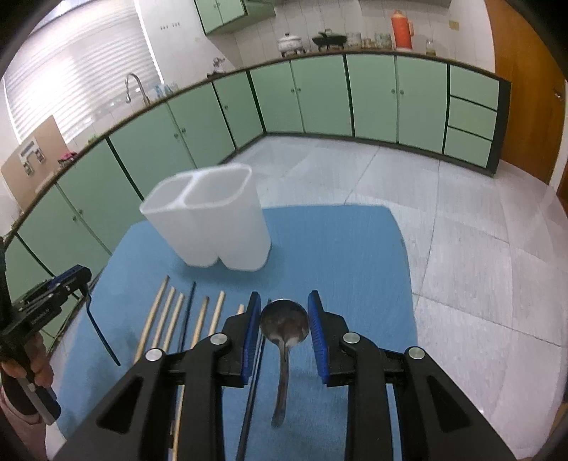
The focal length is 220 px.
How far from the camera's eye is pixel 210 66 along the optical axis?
168.5 centimetres

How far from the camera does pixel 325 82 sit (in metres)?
1.32

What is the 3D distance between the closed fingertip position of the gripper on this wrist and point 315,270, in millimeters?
146

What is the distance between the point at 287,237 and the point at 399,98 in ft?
4.84

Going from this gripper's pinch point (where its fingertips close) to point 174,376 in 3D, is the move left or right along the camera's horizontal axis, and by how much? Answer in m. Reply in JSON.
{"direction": "left", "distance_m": 0.040}

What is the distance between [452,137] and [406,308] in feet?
5.08

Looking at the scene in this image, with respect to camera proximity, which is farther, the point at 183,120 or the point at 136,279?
the point at 183,120

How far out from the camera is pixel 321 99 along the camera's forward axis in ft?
4.79

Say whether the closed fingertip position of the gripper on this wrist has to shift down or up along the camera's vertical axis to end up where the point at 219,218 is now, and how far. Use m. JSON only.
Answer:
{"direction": "up", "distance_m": 0.059}

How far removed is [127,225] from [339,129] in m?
1.78

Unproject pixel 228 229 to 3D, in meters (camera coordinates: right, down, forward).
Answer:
(-0.059, -0.013, 0.226)

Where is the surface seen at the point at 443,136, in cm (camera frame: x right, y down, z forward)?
(111.5, -73.5, 108.7)

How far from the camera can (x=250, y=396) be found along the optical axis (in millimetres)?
178

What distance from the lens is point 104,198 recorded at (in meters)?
1.02

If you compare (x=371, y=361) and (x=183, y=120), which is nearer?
(x=371, y=361)

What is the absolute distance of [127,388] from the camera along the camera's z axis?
43 mm

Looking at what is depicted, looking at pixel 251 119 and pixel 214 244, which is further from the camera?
pixel 251 119

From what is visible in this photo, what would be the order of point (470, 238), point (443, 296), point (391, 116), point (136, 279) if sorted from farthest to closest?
1. point (391, 116)
2. point (470, 238)
3. point (443, 296)
4. point (136, 279)

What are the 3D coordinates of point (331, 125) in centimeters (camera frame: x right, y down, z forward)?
(39.1, -96.6, 160.4)

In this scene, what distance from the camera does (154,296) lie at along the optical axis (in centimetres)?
29.3

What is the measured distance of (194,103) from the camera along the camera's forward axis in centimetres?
129.7

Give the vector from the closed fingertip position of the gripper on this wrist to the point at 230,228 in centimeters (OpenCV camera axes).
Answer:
(-5.8, -5.0, 9.6)

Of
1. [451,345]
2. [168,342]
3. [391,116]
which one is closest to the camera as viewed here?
[168,342]

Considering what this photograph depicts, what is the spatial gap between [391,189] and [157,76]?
218.0 centimetres

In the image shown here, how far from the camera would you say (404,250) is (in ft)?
0.88

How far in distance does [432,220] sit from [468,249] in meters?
0.25

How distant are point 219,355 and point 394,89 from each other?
5.441 feet
